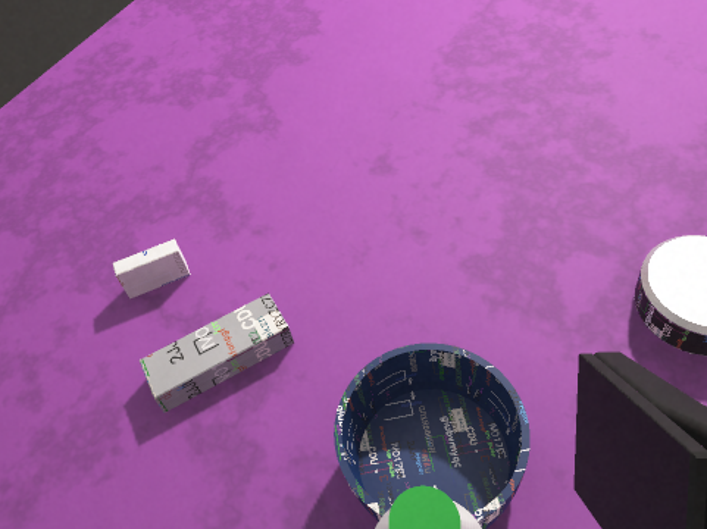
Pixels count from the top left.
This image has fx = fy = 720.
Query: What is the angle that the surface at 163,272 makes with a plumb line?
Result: 0°
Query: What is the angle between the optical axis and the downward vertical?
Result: 37°
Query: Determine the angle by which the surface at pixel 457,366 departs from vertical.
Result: 5°
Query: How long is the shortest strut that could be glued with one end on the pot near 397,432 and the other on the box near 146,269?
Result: 198 millimeters
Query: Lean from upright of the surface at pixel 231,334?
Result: 90°
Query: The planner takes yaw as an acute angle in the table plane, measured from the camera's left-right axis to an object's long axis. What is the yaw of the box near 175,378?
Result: 29°
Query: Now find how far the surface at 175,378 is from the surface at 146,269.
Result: 107 millimeters
